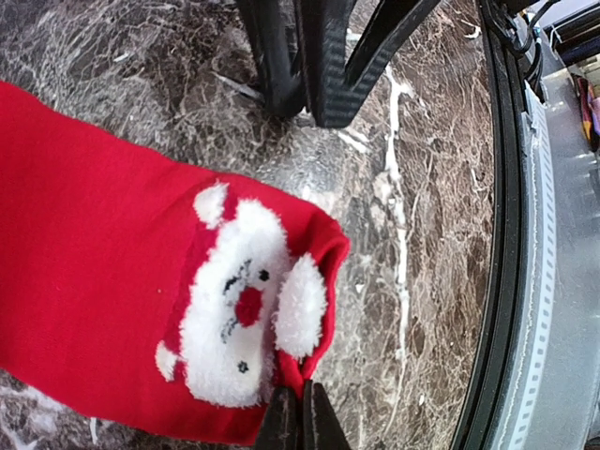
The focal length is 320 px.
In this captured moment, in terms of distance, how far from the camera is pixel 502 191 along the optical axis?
193 mm

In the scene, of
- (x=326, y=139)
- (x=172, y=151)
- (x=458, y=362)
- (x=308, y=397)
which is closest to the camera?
(x=308, y=397)

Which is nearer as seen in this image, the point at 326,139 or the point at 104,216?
the point at 104,216

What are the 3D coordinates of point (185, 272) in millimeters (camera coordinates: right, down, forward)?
(-31, 13, 89)

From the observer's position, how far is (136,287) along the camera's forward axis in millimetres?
81

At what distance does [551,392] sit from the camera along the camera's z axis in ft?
0.686

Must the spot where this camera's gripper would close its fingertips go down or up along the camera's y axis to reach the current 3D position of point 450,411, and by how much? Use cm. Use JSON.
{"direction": "down", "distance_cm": 5.0}

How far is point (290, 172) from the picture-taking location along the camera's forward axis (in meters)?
0.117

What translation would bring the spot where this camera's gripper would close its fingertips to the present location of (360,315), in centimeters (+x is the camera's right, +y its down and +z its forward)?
(2.5, -1.6, 3.2)

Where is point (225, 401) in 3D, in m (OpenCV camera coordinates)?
(-0.020, 0.053, 0.086)

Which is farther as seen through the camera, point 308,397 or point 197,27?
point 197,27

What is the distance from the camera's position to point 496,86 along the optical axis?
0.733ft

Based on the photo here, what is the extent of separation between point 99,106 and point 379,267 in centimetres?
12.2

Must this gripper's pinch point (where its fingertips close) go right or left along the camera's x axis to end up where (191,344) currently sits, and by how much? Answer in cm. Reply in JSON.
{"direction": "left", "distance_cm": 3.1}

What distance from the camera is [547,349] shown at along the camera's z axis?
20.5 centimetres

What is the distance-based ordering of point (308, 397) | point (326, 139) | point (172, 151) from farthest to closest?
point (326, 139), point (172, 151), point (308, 397)

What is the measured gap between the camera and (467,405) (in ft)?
0.490

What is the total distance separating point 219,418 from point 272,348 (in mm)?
28

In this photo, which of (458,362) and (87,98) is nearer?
(87,98)

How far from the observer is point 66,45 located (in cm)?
8.4

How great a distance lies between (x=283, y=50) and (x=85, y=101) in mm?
69

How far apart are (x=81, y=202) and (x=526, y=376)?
286 mm

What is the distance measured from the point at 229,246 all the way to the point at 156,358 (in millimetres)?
40

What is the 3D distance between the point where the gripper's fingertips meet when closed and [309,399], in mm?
16

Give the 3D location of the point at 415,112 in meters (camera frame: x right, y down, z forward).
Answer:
(0.066, -0.061, 0.158)

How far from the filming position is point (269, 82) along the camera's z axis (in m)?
0.103

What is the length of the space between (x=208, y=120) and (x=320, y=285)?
67 millimetres
